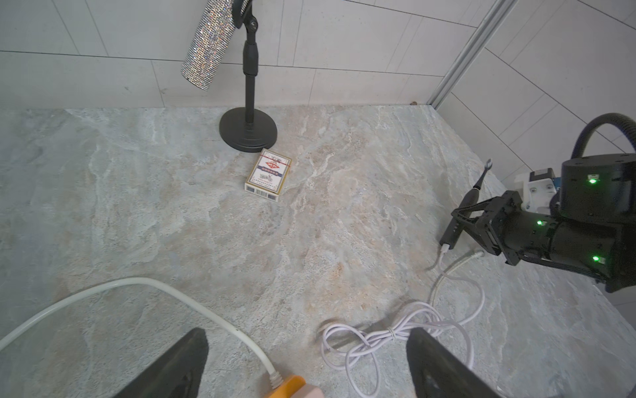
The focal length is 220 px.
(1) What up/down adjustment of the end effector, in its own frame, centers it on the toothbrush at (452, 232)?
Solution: It's 13.2 centimeters down in the gripper's frame.
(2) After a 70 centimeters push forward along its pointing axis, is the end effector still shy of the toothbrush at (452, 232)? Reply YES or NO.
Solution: NO
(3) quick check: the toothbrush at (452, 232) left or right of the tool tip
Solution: My answer: right.
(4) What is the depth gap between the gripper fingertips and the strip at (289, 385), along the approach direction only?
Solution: 6.3 centimeters forward.
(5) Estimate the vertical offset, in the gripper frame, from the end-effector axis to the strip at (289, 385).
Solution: The gripper should go 16.3 centimeters down.
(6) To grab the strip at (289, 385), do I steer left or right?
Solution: Left, no doubt.
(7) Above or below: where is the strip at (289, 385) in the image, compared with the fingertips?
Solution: In the image, the strip at (289, 385) is below the fingertips.
